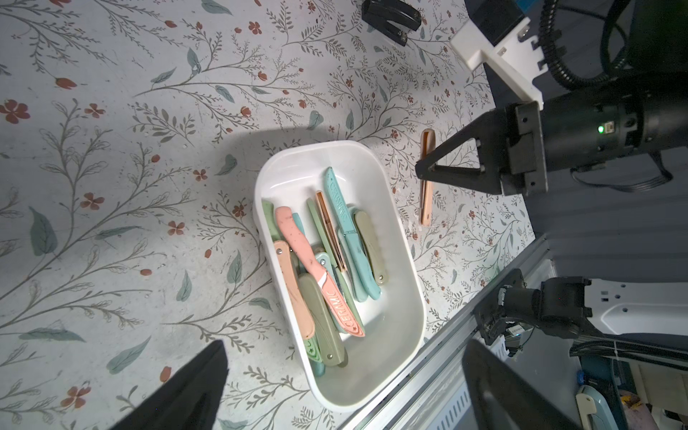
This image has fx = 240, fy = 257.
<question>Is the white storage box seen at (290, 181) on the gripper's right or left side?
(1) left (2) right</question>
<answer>(1)</answer>
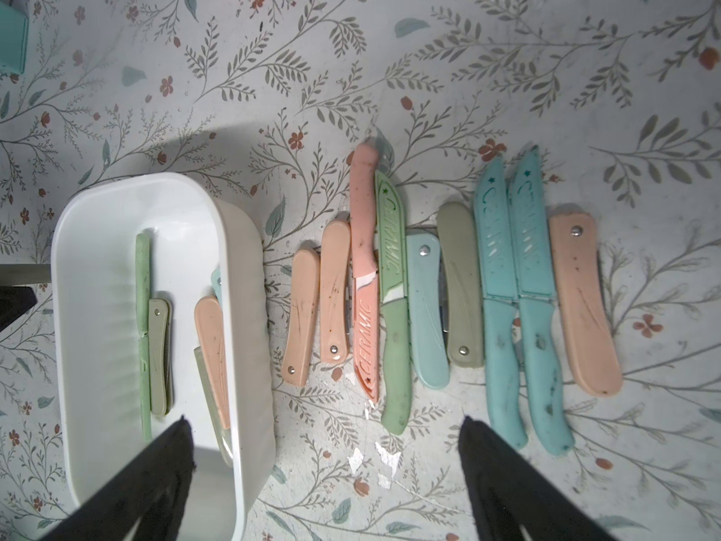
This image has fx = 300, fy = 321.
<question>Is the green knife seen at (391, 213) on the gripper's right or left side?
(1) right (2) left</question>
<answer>(1)</answer>
